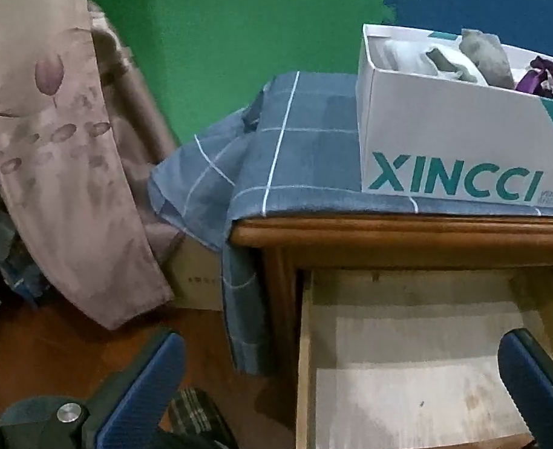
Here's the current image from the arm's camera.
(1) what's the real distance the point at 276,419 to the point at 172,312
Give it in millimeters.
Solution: Straight line: 343 mm.
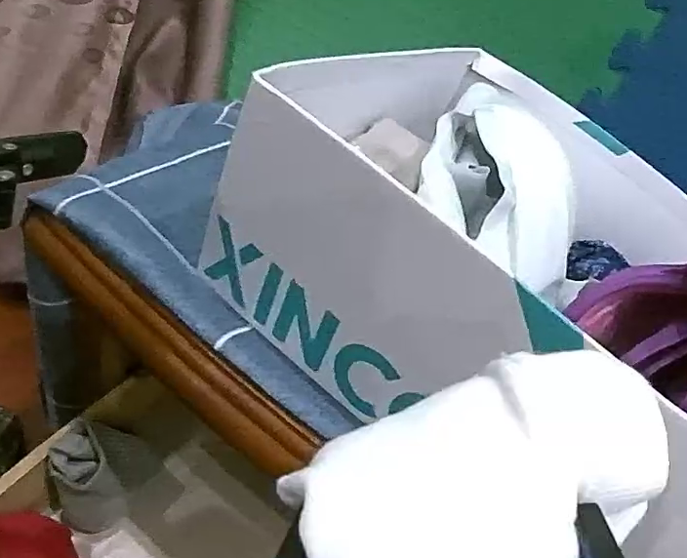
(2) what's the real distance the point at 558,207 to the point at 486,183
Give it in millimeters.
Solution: Straight line: 37 mm.
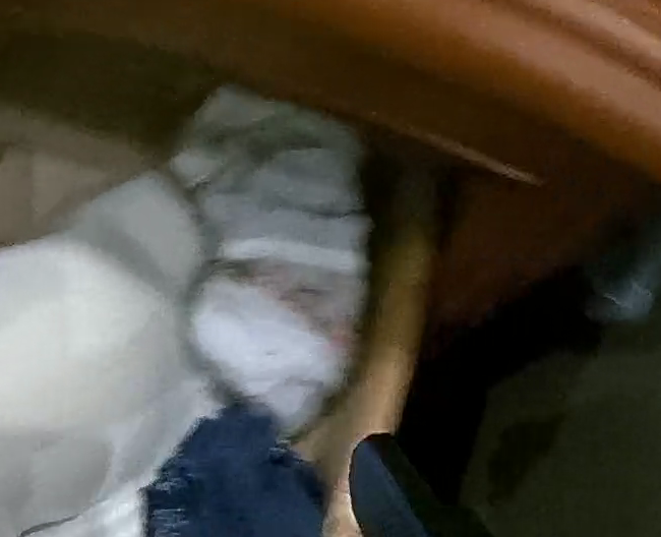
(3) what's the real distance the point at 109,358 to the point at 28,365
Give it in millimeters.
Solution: Straight line: 30 mm.
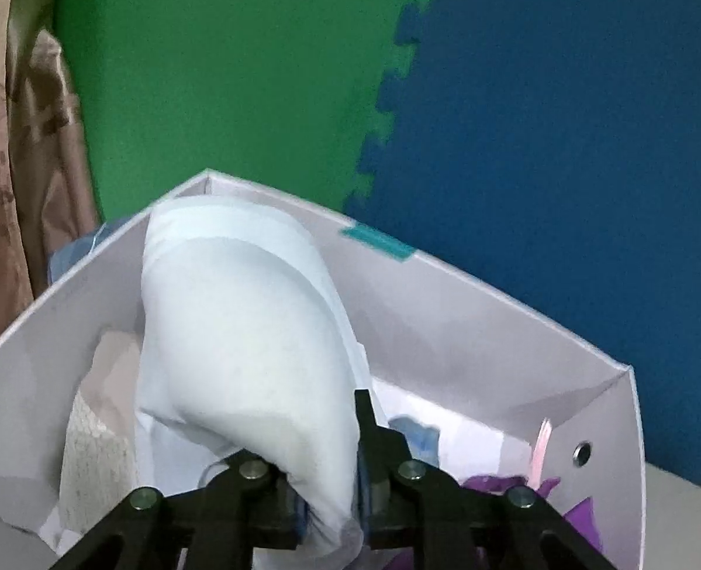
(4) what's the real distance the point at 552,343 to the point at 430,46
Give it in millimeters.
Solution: Straight line: 300 mm.
